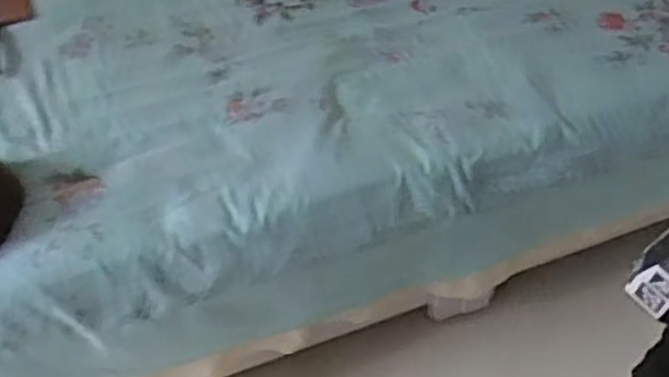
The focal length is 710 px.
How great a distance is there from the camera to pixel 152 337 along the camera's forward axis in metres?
1.117

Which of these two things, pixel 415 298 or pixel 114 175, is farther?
pixel 415 298

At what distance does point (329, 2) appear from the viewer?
4.992 feet

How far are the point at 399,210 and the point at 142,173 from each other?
1.400 feet

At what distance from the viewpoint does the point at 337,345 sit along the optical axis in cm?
142.5

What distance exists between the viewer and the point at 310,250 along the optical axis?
3.756 ft

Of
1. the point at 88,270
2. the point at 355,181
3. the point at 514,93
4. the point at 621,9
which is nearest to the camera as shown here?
the point at 88,270

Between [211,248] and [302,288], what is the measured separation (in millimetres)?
178

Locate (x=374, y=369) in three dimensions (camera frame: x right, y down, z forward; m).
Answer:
(0.083, 0.359, 1.440)

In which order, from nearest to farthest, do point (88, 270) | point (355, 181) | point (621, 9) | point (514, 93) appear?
point (88, 270) < point (355, 181) < point (514, 93) < point (621, 9)

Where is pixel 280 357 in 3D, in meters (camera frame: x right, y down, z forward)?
(-0.096, 0.310, 1.343)

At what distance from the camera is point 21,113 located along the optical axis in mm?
1293

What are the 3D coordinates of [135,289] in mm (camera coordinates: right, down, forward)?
(-293, 149, 1084)

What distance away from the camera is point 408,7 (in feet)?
4.987

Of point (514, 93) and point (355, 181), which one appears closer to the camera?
point (355, 181)

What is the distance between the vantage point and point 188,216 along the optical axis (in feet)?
3.669

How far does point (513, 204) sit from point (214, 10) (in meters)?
0.755

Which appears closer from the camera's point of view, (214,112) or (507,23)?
(214,112)

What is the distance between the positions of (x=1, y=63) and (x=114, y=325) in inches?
24.06

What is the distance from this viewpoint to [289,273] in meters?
1.152

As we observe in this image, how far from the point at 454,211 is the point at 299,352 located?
1.425 ft

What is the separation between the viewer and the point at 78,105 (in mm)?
1315

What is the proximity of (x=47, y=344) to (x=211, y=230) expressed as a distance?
0.281 m
